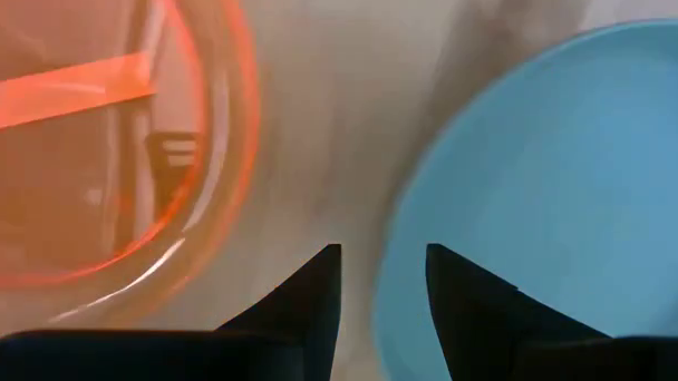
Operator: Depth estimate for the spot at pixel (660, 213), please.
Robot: Around 18.3 cm.
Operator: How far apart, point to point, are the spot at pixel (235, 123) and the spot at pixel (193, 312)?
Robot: Around 8.3 cm.
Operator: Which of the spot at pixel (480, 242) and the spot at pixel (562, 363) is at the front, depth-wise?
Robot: The spot at pixel (562, 363).
